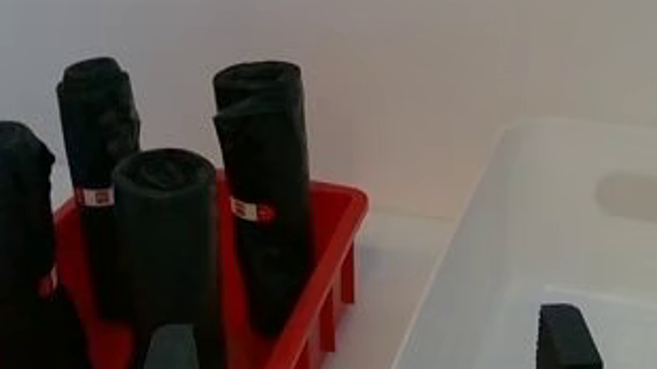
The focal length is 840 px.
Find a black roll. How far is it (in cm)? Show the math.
Position in the image: (259, 96)
Edges: (231, 201), (308, 195)
Span in the image = sqrt((308 - 231)^2 + (201 - 195)^2) = 77 px
True span ≈ 4.2 cm
Distance = focal length * true span / span in the image = 840 * 4.2 / 77 = 45.8 cm
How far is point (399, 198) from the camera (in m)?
0.625
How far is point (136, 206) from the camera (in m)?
0.335
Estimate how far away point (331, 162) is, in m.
0.628
